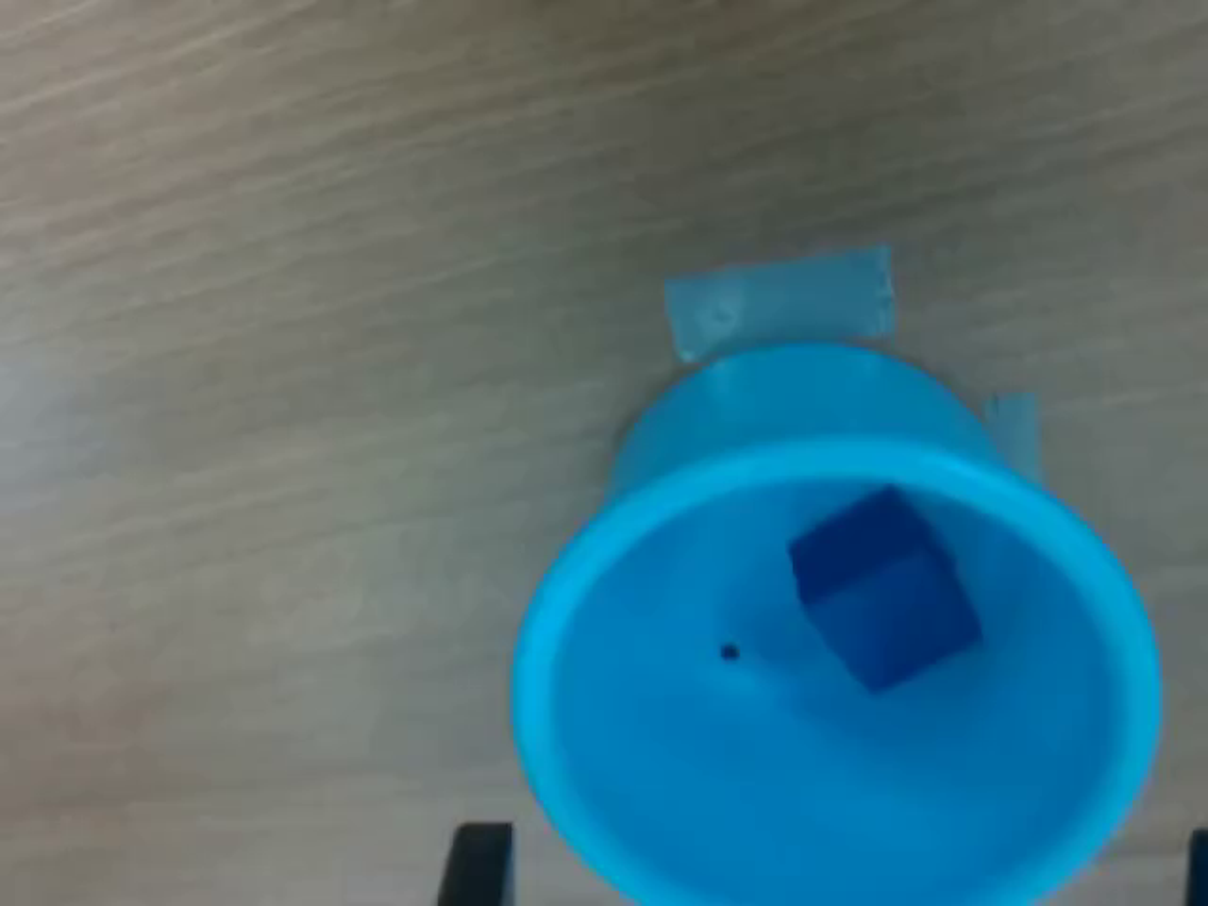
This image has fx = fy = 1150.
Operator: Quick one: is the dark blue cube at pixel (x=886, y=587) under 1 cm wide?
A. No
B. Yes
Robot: A
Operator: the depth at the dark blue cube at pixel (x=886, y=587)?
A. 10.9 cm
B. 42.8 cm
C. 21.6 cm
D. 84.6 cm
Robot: C
